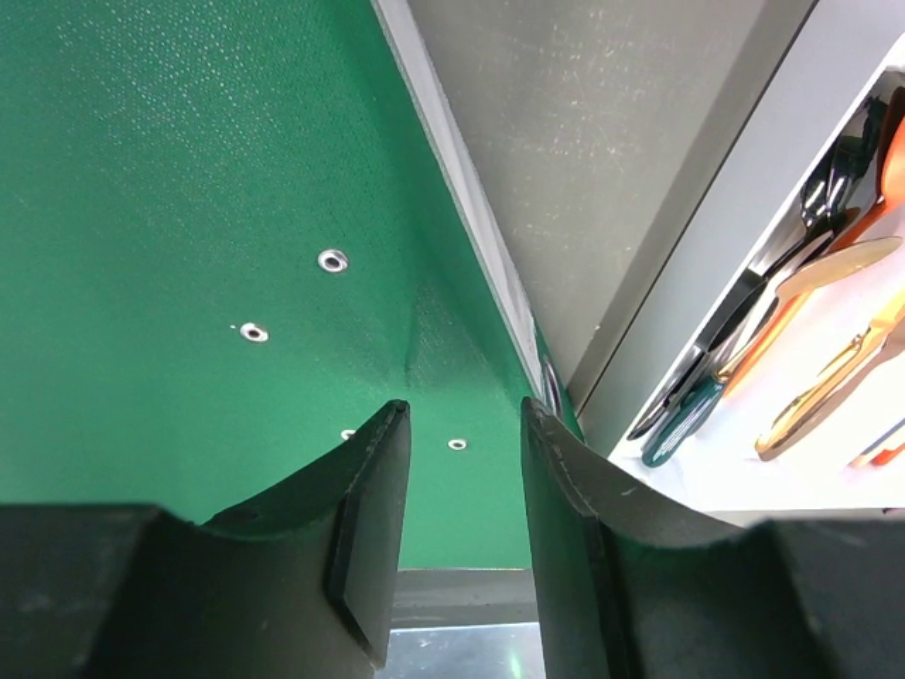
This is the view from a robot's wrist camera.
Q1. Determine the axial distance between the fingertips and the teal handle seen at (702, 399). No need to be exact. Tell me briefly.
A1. 8 centimeters from the fingertips.

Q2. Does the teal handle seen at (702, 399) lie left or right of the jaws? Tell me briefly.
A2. Right, as far as I can tell.

